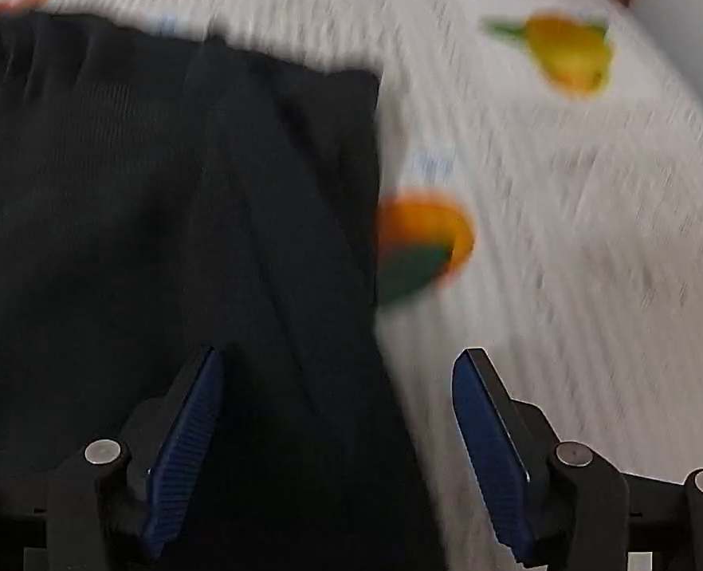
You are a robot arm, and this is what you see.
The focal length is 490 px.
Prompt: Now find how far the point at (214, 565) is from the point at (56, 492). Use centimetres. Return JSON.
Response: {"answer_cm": 6.1}

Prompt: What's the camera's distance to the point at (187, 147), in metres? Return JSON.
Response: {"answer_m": 0.166}

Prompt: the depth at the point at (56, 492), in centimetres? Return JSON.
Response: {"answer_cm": 6.5}

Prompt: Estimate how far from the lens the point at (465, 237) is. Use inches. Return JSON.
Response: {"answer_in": 6.8}

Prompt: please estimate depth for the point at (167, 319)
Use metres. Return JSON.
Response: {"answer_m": 0.143}

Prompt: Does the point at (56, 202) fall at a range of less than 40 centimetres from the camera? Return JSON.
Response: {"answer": true}

